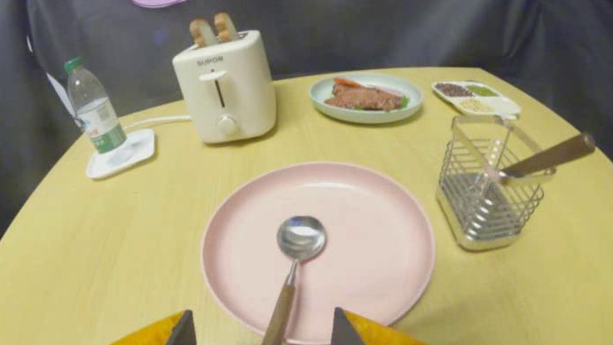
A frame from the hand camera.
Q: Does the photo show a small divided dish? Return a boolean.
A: True
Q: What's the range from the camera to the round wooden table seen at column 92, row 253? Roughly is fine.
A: 0.27 m
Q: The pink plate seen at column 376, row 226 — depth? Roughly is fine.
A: 0.28 m
